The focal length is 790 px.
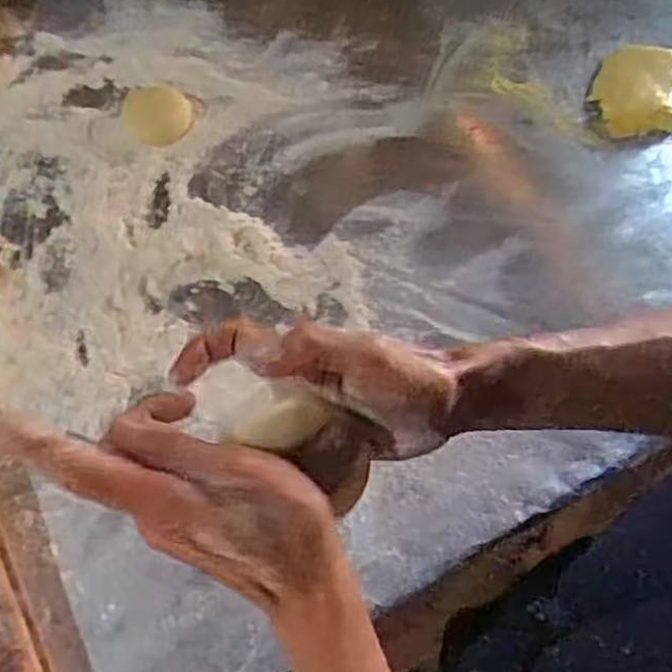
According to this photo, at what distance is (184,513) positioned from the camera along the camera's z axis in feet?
1.05

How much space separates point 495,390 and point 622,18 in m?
0.53

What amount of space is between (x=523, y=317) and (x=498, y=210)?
0.10m

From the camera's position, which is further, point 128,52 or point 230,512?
point 128,52

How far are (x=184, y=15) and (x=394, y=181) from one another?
264 millimetres

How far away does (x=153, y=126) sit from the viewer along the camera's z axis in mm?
663

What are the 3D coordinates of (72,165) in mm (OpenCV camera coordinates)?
(-215, -139, 641)

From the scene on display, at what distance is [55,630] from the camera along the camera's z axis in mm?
458

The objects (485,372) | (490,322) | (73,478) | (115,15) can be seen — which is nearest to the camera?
(73,478)

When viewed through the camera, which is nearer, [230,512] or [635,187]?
[230,512]

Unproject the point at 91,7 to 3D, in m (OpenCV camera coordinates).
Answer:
(-0.226, -0.304, 0.732)

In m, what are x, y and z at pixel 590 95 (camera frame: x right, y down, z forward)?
(0.217, -0.206, 0.683)

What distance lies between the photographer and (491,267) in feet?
1.98

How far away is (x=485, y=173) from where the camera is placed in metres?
0.65

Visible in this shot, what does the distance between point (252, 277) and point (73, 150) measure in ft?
0.64

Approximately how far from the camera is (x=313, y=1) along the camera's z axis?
0.87m

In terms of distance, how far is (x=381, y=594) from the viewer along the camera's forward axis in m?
0.47

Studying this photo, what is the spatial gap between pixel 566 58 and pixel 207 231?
0.36 metres

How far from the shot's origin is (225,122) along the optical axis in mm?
668

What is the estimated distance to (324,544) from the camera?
33.4cm

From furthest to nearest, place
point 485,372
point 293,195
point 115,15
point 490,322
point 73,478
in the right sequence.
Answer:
point 115,15 → point 293,195 → point 490,322 → point 485,372 → point 73,478

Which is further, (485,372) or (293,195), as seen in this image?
(293,195)

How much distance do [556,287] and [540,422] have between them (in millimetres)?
186
